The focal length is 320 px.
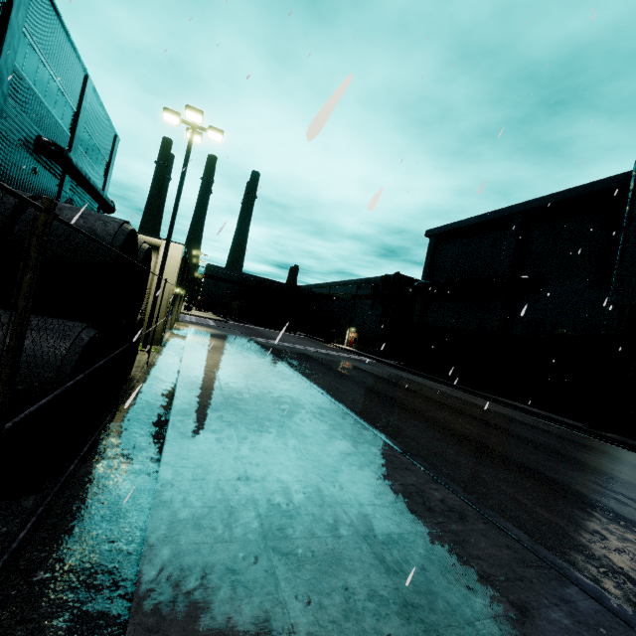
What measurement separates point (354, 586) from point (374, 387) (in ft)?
48.9

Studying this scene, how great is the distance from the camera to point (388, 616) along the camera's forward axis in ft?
9.68

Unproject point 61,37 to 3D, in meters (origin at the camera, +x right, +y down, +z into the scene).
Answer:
(-13.57, -14.83, 16.80)

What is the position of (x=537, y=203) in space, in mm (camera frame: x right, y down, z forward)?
(16979, -8894, 24641)

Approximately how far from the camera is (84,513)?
3.62 m

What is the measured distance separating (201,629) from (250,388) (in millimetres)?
8088

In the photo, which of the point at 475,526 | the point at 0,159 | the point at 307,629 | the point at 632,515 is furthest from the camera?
the point at 0,159

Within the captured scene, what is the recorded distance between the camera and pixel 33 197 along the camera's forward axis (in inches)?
188

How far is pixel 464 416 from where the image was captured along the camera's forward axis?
1479 centimetres

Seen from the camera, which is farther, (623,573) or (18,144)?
(18,144)

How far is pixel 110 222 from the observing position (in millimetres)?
5066

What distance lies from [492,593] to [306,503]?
92.7 inches

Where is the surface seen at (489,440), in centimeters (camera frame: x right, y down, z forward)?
(612, 438, 1135)

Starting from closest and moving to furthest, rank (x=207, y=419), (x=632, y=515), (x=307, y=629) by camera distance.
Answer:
(x=307, y=629) → (x=207, y=419) → (x=632, y=515)

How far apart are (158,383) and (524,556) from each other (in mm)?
9212

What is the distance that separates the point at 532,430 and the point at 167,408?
15779 millimetres

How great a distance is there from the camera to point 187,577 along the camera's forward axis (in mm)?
2906

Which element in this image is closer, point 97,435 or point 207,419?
point 97,435

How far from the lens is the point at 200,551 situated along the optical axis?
325 cm

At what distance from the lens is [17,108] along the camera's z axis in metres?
14.7

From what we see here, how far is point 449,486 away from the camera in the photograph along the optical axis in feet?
19.9

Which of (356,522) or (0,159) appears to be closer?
(356,522)

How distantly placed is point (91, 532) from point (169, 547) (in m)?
0.92
